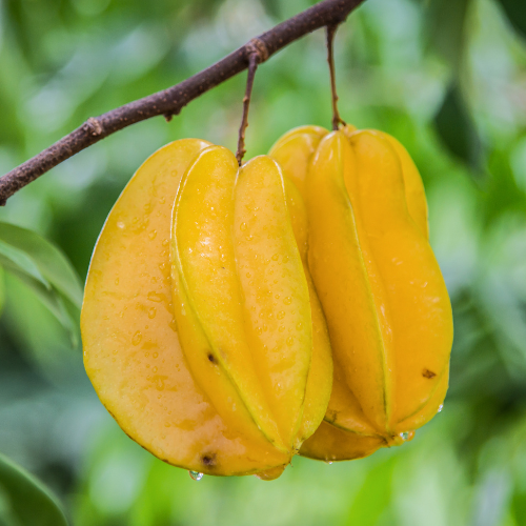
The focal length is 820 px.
Going straight from the pair of hanging fruit seen at (x=267, y=303) to the surface at (x=336, y=423) covers 4 centimeters.
Along the camera's viewing axis, the pair of hanging fruit seen at (x=267, y=303) is 23 centimeters out.
Looking through the camera, the surface at (x=296, y=289) is about 23 centimeters away.
The image puts the surface at (x=336, y=423) at a depth of 24 centimeters.
Of the surface at (x=364, y=150) and the surface at (x=233, y=430), the one sitting further away is the surface at (x=364, y=150).
The distance separating the surface at (x=296, y=289) and the surface at (x=233, y=430) is roughly 4 centimeters.
